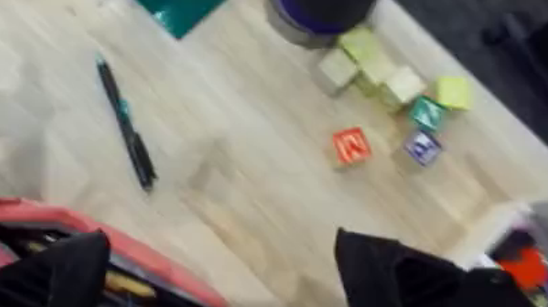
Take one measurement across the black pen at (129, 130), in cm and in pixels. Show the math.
True size ≈ 13.5 cm
Edges: (102, 58), (151, 187)
Size in pixels = sqrt((151 - 102)^2 + (187 - 58)^2) = 138 px
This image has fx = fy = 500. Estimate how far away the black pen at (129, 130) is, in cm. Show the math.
Depth = focal length * true size / size in pixels = 500 * 13.5 / 138 = 48.9 cm
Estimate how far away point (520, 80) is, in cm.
147.8
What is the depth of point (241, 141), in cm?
48.5
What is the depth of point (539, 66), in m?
1.411
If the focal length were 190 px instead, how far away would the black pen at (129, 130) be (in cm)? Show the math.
Depth = focal length * true size / size in pixels = 190 * 13.5 / 138 = 18.6 cm
